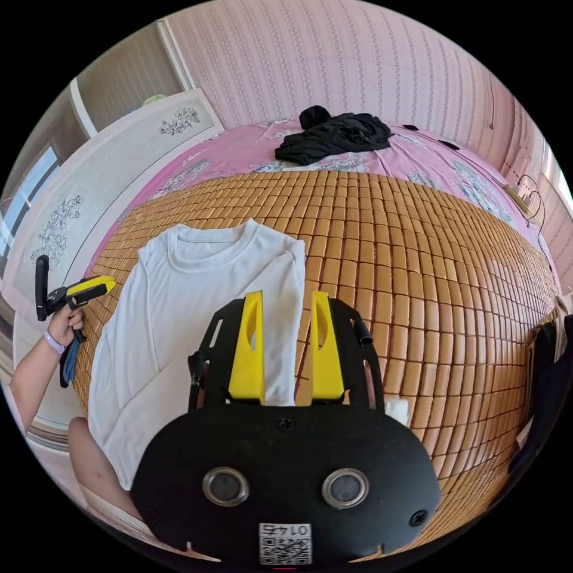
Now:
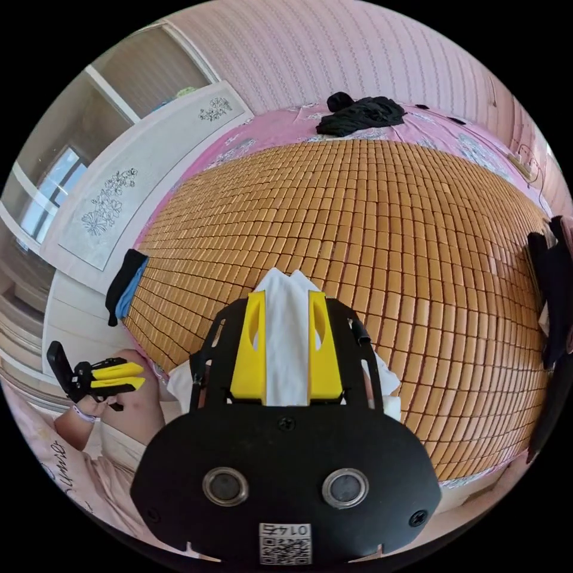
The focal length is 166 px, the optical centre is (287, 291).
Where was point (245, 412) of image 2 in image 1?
on the gripper
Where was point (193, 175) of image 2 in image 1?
[138, 205]
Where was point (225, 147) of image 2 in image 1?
[180, 169]
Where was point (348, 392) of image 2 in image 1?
on the gripper
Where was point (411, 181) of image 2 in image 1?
[400, 260]
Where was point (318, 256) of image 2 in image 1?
hidden
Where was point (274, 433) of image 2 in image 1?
on the gripper
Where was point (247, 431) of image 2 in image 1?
on the gripper
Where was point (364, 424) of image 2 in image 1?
on the gripper
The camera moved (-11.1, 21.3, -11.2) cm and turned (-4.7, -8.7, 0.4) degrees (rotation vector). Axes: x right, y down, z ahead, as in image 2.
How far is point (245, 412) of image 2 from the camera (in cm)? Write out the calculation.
Match in image 1: it moves with the camera, so can't triangulate
Depth by eye: about 4.7 cm
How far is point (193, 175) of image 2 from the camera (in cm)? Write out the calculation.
Match in image 1: (138, 205)
Lens distortion: too large to triangulate
Depth by eye: about 79.0 cm
